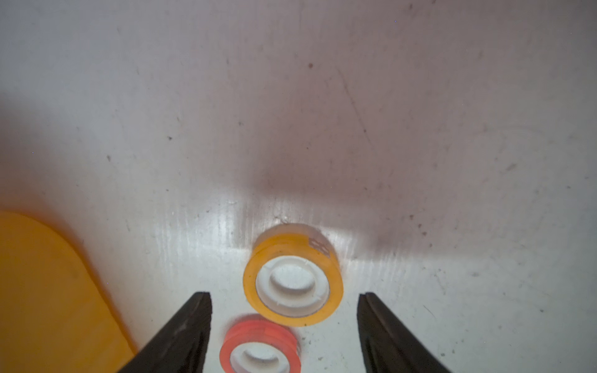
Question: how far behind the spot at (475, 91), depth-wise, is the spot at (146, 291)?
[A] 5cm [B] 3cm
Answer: [A]

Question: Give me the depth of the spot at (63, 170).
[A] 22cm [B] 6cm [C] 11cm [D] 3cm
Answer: [C]

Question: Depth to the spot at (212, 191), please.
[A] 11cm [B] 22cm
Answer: [A]

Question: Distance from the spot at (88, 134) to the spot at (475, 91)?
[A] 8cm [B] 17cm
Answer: [B]

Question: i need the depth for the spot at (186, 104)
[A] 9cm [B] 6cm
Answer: [A]

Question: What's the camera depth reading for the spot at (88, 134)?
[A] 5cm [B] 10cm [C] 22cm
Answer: [B]

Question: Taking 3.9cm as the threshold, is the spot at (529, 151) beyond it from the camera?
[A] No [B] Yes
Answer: [B]

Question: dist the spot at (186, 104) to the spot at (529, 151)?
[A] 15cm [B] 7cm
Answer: [A]

